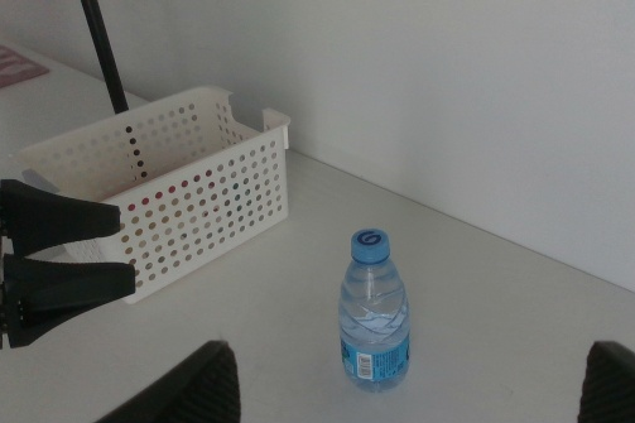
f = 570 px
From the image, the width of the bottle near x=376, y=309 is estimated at 2.4 inches.
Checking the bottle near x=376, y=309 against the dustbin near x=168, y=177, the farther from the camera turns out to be the dustbin.
